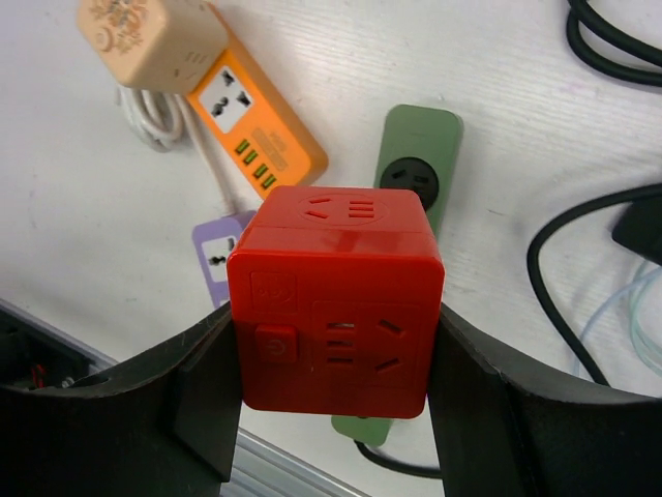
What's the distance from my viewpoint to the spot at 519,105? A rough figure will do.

0.25m

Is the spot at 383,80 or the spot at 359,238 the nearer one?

the spot at 359,238

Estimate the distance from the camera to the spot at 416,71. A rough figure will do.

0.26m

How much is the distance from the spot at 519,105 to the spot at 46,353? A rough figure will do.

0.54m

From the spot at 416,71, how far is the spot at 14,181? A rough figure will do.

0.43m

